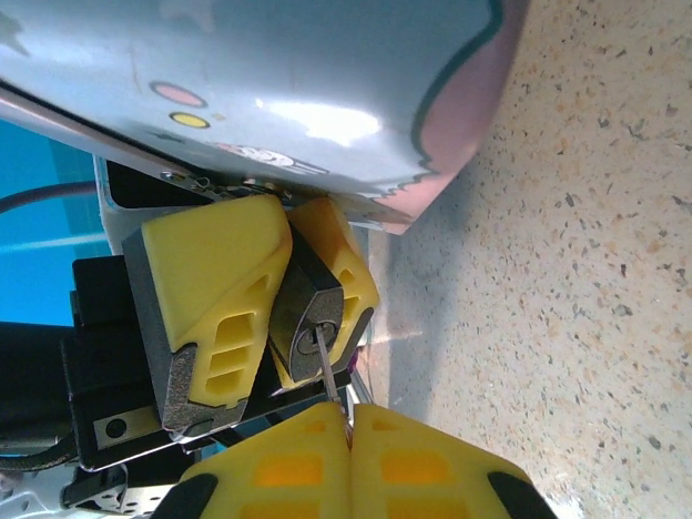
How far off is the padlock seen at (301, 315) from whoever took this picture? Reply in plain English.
The depth of the padlock seen at (301, 315) is 10.0 centimeters.
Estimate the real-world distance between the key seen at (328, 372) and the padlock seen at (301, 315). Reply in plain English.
The real-world distance between the key seen at (328, 372) and the padlock seen at (301, 315) is approximately 2.0 centimeters.
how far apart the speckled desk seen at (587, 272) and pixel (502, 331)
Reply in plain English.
The Euclidean distance from the speckled desk seen at (587, 272) to pixel (502, 331) measures 6.5 centimeters.
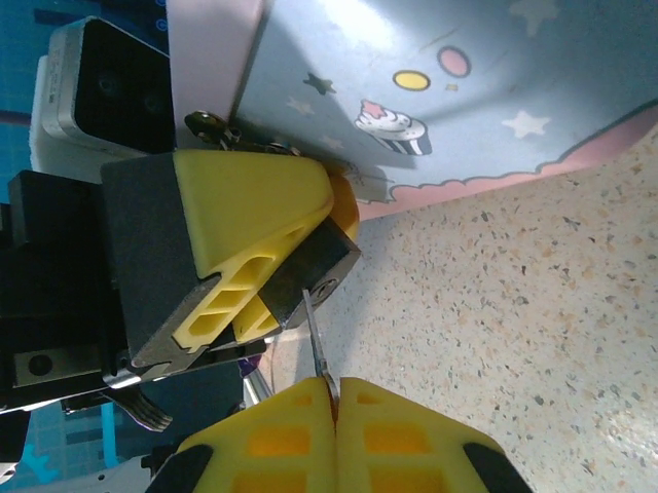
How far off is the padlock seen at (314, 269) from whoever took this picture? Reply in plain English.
The depth of the padlock seen at (314, 269) is 11.0 centimeters.
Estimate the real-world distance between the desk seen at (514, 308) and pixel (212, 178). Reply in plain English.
The real-world distance between the desk seen at (514, 308) and pixel (212, 178) is approximately 12.3 centimeters.
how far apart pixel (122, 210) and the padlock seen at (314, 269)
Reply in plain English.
The Euclidean distance from pixel (122, 210) to the padlock seen at (314, 269) measures 5.5 centimeters.
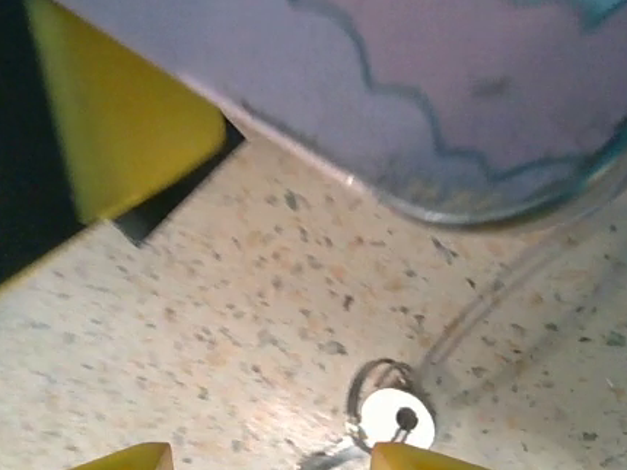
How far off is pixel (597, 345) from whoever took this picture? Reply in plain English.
The depth of pixel (597, 345) is 11.5 centimeters.
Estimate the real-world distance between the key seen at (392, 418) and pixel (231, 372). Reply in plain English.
The real-world distance between the key seen at (392, 418) and pixel (231, 372) is approximately 4.7 centimeters.
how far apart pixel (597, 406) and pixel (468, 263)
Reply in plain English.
The Euclidean distance from pixel (597, 406) to pixel (468, 263) measures 3.7 centimeters.
